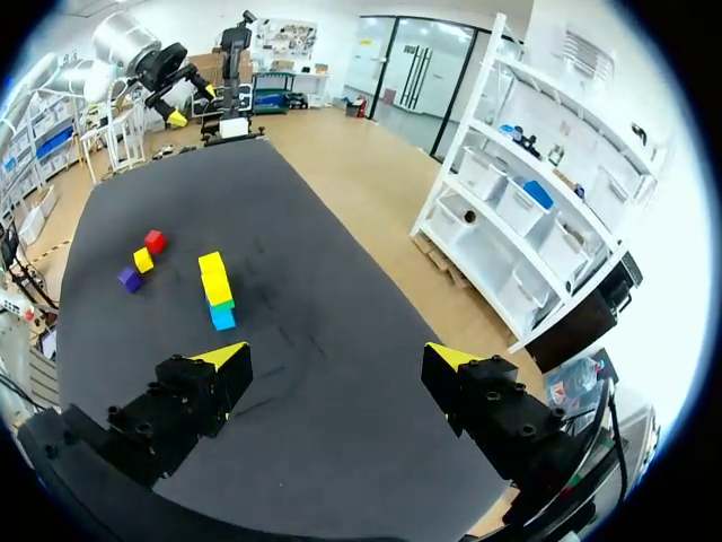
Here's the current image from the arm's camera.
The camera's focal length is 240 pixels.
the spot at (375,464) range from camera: 8.8 in.
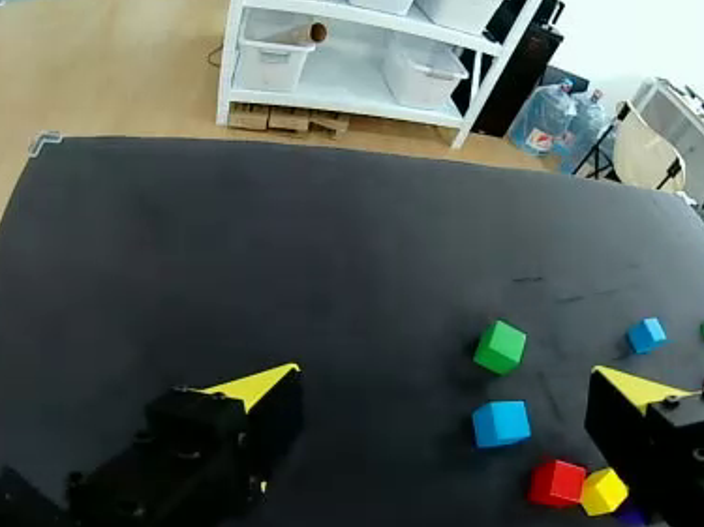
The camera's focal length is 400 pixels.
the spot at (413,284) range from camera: 13.7 in.
